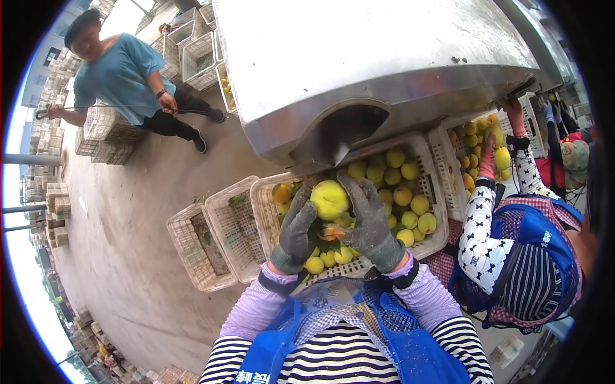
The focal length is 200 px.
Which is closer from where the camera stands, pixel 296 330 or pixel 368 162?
pixel 296 330

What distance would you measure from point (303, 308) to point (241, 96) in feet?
1.29

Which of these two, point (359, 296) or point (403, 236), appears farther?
point (403, 236)

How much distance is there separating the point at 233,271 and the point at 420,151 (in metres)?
1.08

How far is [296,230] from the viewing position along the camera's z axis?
295mm

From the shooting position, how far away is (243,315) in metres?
0.30

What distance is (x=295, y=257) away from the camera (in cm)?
30.8

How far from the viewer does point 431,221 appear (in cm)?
48.8

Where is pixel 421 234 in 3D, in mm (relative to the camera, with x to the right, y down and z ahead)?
(387, 143, 544)

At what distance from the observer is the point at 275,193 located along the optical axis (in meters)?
0.60

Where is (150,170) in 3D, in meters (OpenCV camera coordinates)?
(-1.732, -0.230, 1.720)

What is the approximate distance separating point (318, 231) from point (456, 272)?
42.5 centimetres

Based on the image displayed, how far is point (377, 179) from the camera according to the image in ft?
1.89

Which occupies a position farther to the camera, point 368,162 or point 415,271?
point 368,162

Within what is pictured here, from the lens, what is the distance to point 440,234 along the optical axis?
0.48 m

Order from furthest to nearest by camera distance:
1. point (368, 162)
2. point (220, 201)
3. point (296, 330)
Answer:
point (220, 201), point (368, 162), point (296, 330)

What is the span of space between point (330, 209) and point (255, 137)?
15.3 centimetres

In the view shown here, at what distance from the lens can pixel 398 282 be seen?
0.931ft

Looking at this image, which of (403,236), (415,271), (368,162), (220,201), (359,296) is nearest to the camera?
(415,271)

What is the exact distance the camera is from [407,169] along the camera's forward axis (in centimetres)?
55.3

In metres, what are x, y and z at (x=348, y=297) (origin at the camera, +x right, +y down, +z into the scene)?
(0.091, 0.216, 0.346)

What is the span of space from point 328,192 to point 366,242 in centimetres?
9.8

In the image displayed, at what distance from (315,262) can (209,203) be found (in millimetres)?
732
